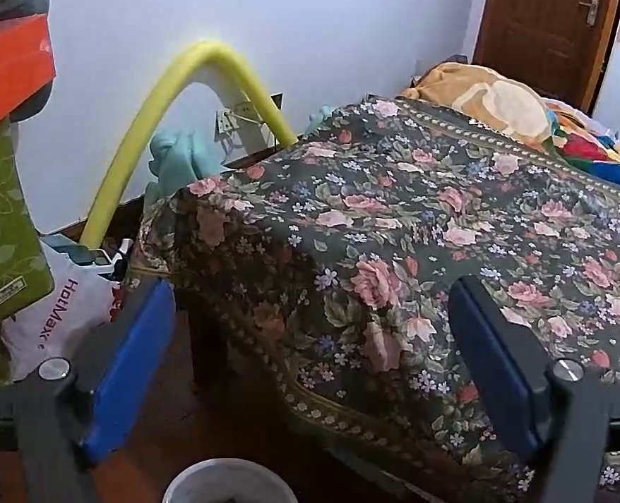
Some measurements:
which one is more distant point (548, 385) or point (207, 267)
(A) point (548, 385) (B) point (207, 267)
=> B
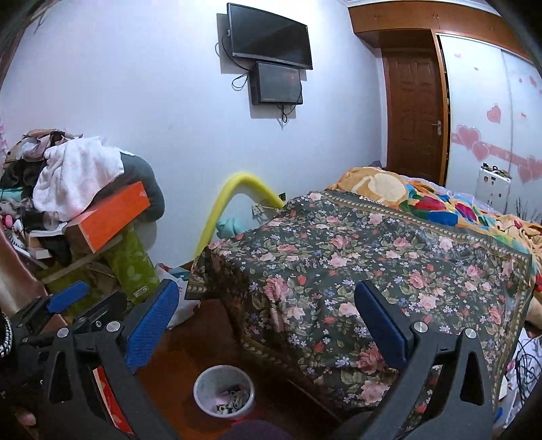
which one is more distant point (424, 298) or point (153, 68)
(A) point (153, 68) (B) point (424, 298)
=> A
